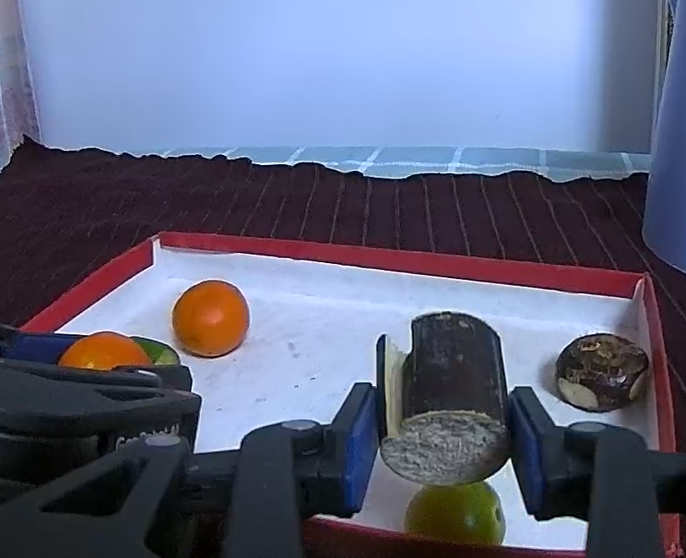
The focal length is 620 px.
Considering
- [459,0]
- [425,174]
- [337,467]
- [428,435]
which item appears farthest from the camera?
[459,0]

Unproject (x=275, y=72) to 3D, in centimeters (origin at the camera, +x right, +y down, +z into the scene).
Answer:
(-11.7, -33.2, 97.6)

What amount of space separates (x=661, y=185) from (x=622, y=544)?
0.402m

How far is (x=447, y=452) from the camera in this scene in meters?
0.128

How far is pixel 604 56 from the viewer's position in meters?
0.761

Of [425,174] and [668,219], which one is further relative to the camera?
[425,174]

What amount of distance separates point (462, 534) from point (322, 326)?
18.8cm

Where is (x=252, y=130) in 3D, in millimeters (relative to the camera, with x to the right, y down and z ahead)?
(-158, -250, 1040)

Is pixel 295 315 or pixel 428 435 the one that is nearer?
pixel 428 435

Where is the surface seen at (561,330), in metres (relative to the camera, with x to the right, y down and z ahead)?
(0.120, 0.029, 0.331)

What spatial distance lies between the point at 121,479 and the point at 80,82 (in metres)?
1.252

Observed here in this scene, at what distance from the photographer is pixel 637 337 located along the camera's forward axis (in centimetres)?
30.1

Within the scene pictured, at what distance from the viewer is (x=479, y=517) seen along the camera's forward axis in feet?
0.639

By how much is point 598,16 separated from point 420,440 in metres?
0.795

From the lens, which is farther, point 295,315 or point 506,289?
point 295,315

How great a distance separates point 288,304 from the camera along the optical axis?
389mm

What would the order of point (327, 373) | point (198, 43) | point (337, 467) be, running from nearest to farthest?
point (337, 467), point (327, 373), point (198, 43)

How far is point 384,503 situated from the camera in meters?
0.241

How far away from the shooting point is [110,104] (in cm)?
114.0

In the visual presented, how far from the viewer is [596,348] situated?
27.4 centimetres

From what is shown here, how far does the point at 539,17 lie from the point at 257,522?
851 millimetres

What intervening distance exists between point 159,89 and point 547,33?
68.7 cm

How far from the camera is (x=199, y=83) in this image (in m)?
1.039
